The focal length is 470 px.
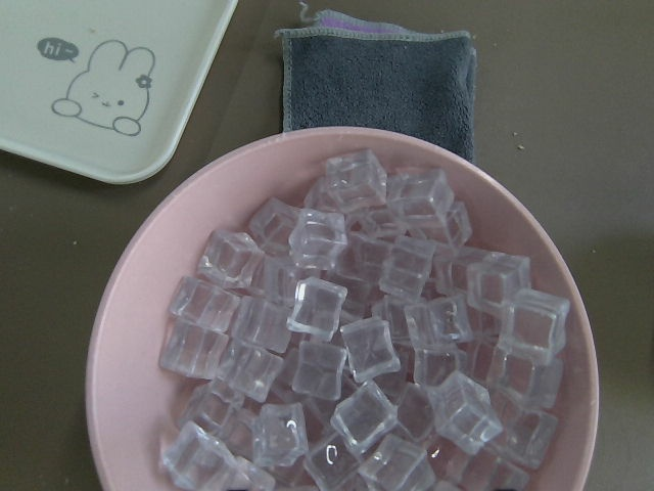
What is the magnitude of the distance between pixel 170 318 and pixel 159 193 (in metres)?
0.103

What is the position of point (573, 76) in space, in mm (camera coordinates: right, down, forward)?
(174, -119, 335)

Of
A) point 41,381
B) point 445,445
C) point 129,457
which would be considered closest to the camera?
point 129,457

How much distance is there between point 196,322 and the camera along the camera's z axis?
0.745 feet

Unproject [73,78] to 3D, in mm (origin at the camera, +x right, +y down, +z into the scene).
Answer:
(-169, -110, 312)

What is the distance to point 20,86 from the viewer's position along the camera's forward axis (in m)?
0.309

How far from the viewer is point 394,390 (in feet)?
0.746

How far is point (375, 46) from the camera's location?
0.319 metres

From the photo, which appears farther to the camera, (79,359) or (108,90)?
(108,90)

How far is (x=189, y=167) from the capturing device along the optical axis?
303 mm

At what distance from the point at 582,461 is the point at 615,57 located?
0.956ft

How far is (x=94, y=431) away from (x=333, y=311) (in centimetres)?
11.4

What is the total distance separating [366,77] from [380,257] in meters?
0.144

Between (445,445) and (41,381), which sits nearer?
(445,445)

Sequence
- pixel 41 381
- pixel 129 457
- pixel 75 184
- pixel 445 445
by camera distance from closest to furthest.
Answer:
pixel 129 457 → pixel 445 445 → pixel 41 381 → pixel 75 184

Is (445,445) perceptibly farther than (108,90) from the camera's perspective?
No

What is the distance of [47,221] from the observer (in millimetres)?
291

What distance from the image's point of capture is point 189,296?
227mm

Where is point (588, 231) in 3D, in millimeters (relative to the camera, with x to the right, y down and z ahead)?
(170, -8, 309)

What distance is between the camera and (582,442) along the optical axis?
184 millimetres

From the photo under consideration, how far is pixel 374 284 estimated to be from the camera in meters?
0.235

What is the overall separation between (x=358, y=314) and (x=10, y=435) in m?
0.206

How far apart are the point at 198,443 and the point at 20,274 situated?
0.160 metres
